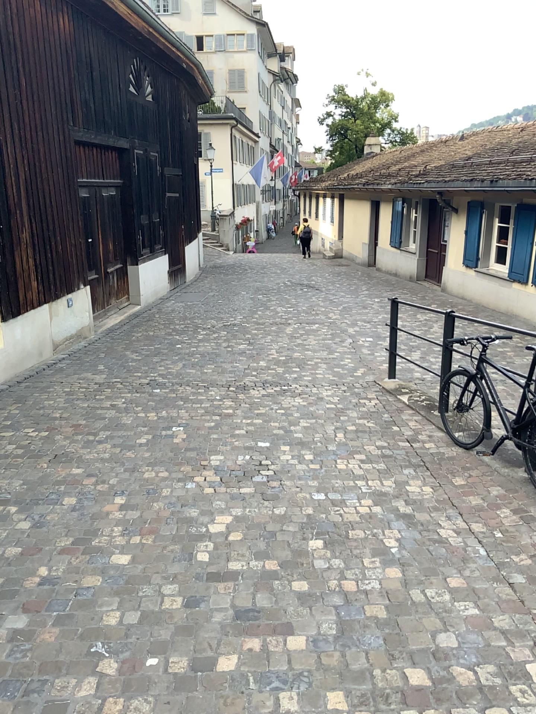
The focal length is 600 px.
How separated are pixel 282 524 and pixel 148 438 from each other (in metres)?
1.80

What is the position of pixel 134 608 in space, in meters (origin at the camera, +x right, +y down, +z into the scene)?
(-0.60, 1.17, 2.69)

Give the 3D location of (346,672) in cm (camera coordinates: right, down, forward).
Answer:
(30, 124, 228)

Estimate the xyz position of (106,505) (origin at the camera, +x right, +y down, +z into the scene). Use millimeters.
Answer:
(-1006, 975, 3721)

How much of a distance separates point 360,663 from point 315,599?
0.46m

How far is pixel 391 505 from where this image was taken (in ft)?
12.2

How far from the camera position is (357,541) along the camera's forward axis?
129 inches

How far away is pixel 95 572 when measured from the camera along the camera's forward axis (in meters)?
2.98

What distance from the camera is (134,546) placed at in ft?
10.6

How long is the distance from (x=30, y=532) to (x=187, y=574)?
1.03m

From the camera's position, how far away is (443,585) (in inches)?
112

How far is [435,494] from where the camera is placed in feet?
12.7

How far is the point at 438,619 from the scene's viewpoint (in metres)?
2.59

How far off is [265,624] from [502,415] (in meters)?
2.86

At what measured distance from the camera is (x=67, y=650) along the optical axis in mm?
2410

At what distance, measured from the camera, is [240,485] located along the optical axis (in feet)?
13.2
